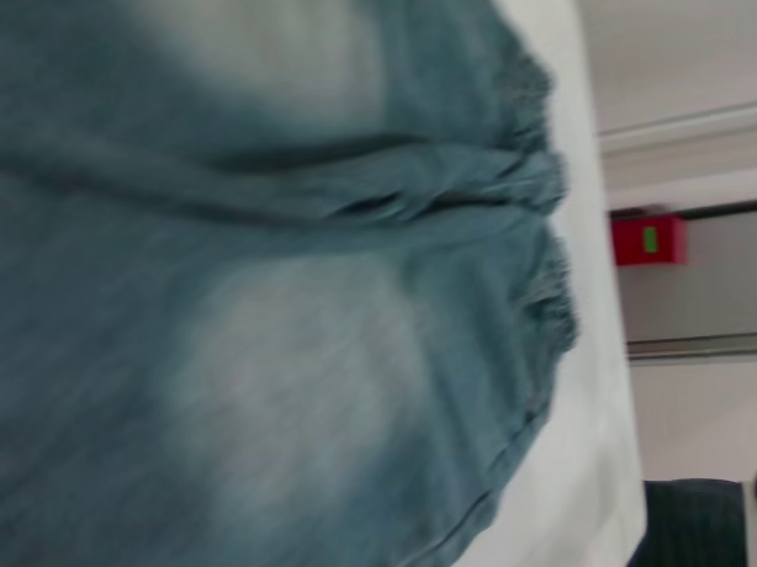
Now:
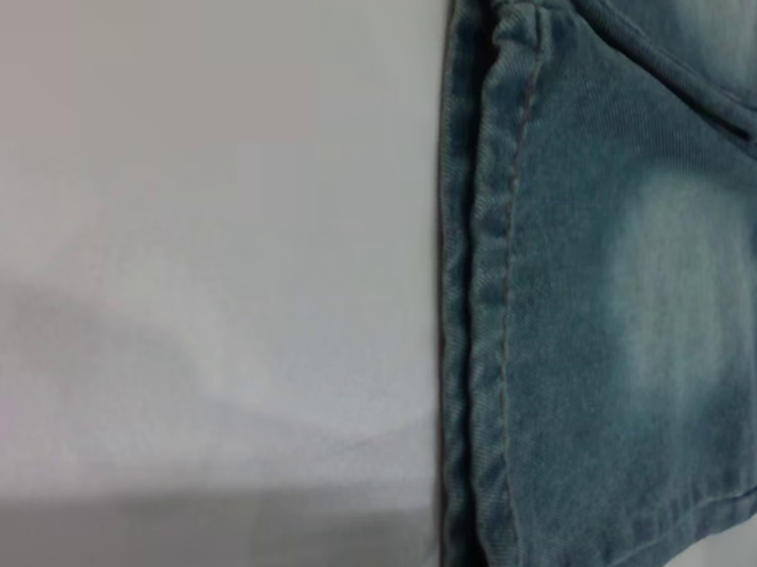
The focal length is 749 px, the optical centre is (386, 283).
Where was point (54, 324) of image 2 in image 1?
out of view
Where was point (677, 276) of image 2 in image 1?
[296, 362]
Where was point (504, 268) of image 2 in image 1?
out of view
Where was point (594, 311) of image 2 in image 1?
[160, 464]
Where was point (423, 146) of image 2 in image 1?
out of view
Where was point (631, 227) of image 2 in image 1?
[202, 346]
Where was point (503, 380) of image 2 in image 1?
out of view
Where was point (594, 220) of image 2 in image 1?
[131, 366]
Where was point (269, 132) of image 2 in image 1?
out of view
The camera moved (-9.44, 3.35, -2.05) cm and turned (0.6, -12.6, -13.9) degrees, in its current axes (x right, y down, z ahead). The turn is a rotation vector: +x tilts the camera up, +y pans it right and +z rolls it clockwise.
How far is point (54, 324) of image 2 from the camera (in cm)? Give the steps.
Match in image 1: out of view, so can't triangulate
Estimated depth ~ 11.3 cm
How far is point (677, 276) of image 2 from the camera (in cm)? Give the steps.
Match in image 1: (296, 362)
Lens distortion: small
With the camera's turn undone = (296, 362) rotated by (-0.6, 12.6, 13.9) degrees = (442, 366)
Shift in x = 442 - 677 = -235 px
Pixels from centre = 442 - 386 = 56 px
Depth = (focal length * move right - pixels from centre * move ahead) / shift = (749 * (-9.44) - 56 * (-2.05)) / (-235) = (-7070.56 - (-114.8)) / (-235) = -6955.76 / (-235) = 29.6 cm
